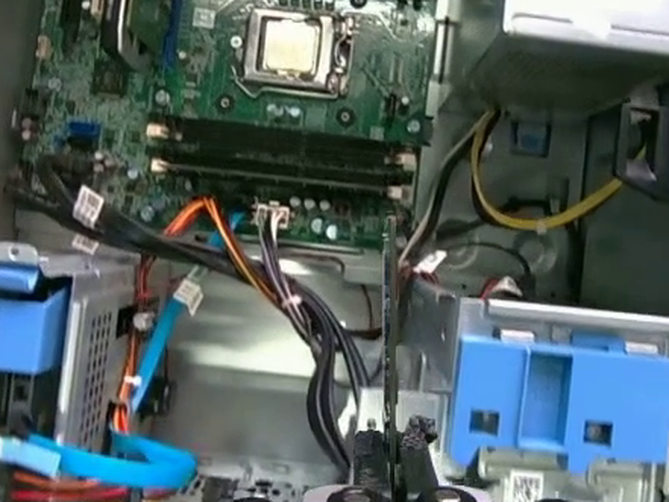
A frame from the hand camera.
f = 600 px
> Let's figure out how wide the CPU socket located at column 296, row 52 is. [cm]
6.4
